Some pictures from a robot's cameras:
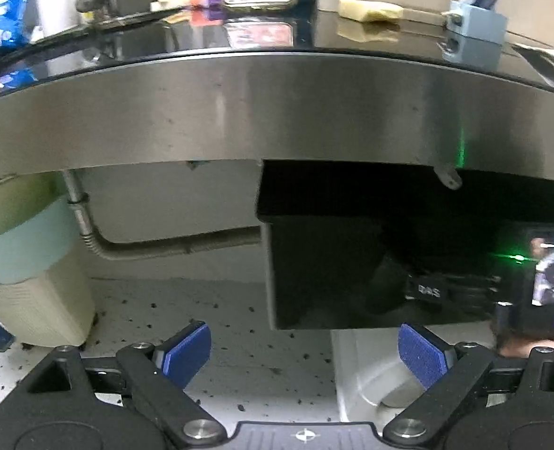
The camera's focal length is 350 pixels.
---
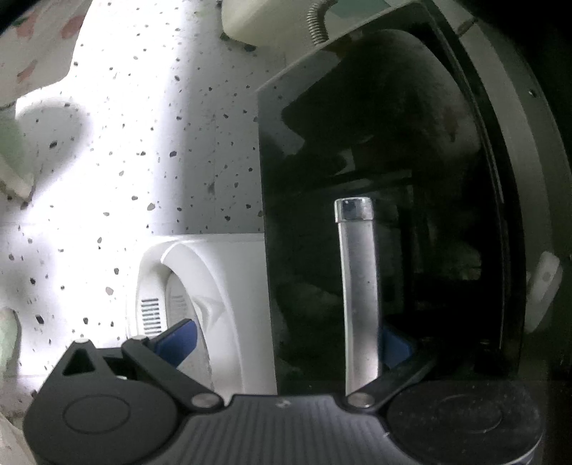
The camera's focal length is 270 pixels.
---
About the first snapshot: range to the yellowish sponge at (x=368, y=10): 26.8 cm
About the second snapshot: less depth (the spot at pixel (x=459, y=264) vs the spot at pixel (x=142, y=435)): the spot at pixel (x=142, y=435)
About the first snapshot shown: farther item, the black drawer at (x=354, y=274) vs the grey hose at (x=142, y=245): the grey hose
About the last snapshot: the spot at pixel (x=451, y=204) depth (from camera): 12.3 cm
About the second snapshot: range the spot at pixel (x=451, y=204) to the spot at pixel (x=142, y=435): 16.2 cm
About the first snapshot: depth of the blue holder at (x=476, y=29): 27.6 cm
